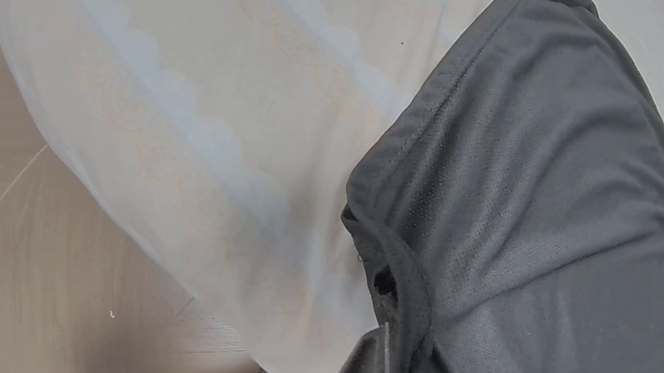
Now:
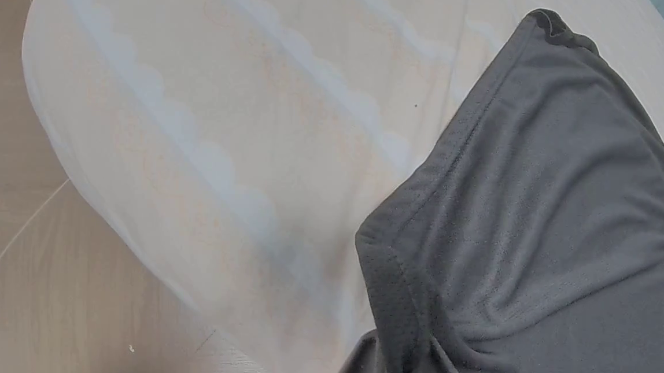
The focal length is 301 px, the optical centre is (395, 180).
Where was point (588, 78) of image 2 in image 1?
[587, 38]
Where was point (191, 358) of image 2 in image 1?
[172, 323]
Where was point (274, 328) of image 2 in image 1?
[236, 278]
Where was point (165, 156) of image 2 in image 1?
[124, 87]
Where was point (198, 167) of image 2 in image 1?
[158, 99]
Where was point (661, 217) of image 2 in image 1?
[655, 188]
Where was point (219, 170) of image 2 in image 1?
[180, 101]
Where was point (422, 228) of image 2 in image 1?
[404, 172]
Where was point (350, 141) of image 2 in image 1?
[327, 75]
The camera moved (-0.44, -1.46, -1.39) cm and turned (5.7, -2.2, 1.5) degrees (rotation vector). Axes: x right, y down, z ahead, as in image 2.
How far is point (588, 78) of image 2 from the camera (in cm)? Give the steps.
Same point in image 1: (587, 38)
Lens distortion: too large to triangulate
Depth ≈ 26.7 cm
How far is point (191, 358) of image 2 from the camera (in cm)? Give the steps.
Same point in image 1: (172, 323)
Lens distortion: too large to triangulate
Depth ≈ 38.9 cm
